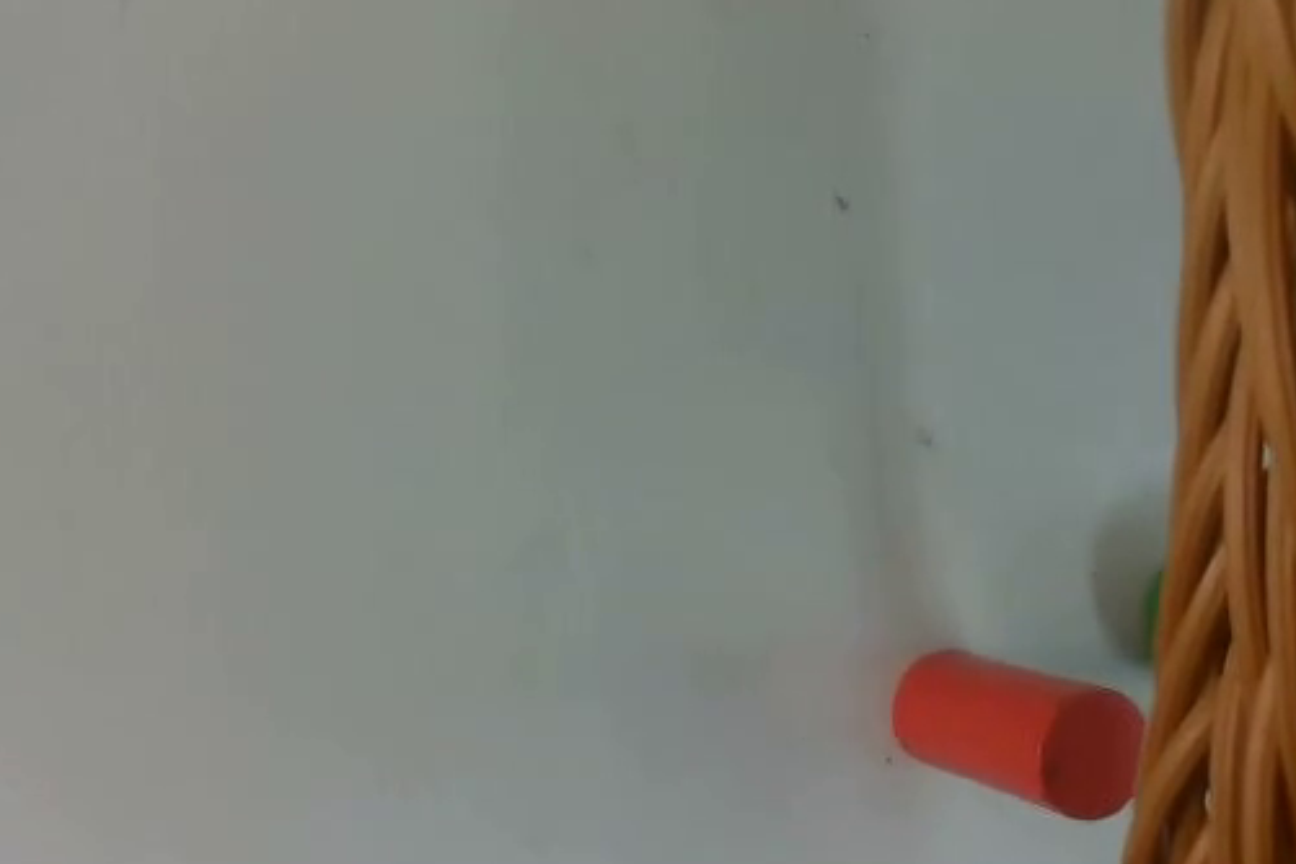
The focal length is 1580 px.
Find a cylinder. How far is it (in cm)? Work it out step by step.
Location: (1017, 733)
Opposite edges: (1001, 791), (1031, 670)
Apparent size = √((1031 - 1001)² + (791 - 670)²) = 125 px
Physical size ≈ 2.8 cm
Distance = focal length × physical size / apparent size = 1580 × 2.8 / 125 = 35.4 cm
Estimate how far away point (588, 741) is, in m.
0.357
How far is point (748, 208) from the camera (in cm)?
36.8
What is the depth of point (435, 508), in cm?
33.8
